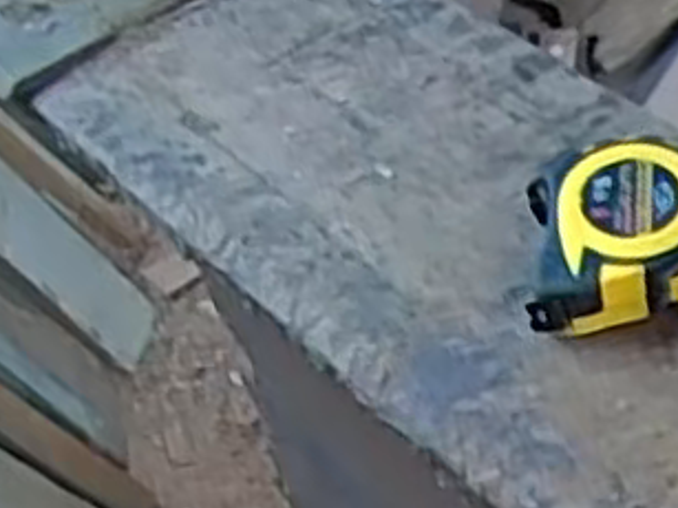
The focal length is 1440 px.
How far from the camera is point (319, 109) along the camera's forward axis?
24.64 inches

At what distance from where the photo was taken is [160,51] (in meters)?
0.663

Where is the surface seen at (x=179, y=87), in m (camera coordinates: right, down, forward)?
(-0.072, -0.075, 0.645)

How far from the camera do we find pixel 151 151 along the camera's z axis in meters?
0.620

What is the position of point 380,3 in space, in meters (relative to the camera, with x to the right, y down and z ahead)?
(0.020, -0.117, 0.668)

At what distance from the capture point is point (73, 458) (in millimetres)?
1043

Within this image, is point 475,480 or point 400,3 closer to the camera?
point 475,480

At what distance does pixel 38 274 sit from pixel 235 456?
212mm

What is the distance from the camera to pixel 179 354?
3.964ft

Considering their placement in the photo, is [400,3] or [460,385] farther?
[400,3]

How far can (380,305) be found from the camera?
21.57 inches

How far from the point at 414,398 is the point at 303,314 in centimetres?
6.0

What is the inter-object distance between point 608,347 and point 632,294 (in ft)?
0.074

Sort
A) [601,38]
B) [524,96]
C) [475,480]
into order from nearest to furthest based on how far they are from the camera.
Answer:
[475,480] < [524,96] < [601,38]

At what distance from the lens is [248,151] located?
2.012ft

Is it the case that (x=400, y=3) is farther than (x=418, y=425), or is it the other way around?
(x=400, y=3)

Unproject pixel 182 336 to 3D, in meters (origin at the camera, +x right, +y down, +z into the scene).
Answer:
(-0.132, 0.069, 1.215)

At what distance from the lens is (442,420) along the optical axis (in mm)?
510

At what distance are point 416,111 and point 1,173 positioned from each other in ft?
1.904

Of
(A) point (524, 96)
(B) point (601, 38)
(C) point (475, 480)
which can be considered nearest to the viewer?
(C) point (475, 480)

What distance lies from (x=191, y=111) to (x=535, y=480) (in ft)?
0.789

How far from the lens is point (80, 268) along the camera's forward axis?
1.175m

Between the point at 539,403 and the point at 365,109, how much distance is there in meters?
0.172
